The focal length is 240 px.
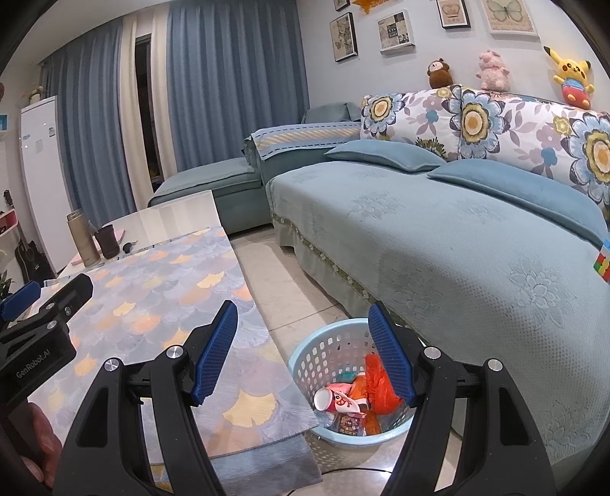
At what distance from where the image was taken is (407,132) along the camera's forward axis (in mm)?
931

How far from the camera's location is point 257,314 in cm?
32.3

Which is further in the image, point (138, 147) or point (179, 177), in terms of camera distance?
point (138, 147)

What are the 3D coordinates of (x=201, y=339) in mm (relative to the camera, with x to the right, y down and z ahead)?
(-42, 37, 83)

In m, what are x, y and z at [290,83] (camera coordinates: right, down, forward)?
(-0.159, -1.798, 2.113)

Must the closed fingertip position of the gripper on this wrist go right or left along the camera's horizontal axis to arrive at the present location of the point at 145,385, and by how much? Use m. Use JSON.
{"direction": "left", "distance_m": 0.058}

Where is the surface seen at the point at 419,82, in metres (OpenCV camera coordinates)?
(0.697, -1.004, 1.039)

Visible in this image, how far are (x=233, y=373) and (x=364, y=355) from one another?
0.36 meters

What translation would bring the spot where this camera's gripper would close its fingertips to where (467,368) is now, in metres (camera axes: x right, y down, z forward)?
(0.062, 0.010, -0.064)

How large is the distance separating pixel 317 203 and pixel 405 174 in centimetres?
34.7

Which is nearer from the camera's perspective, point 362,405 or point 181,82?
point 362,405

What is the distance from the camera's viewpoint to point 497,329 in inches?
10.32

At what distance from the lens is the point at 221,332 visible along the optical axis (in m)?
0.09

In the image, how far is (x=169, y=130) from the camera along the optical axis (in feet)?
6.01

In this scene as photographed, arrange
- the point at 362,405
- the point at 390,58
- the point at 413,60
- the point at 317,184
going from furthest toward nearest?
the point at 390,58
the point at 413,60
the point at 317,184
the point at 362,405

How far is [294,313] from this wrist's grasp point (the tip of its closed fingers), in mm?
774

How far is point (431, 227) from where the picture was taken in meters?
0.45

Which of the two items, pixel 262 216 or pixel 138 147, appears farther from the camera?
pixel 138 147

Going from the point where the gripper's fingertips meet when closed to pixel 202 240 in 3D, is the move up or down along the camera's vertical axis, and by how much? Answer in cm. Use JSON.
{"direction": "up", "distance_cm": 5.6}

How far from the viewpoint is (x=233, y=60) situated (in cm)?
176.0

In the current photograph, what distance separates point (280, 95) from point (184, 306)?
2495 millimetres

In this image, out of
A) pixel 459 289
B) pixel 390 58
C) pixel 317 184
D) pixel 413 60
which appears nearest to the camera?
pixel 459 289

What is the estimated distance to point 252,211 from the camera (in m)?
1.47

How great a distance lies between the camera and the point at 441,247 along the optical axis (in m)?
0.39

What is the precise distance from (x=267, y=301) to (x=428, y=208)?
0.70m

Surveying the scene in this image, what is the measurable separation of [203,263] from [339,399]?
0.40m
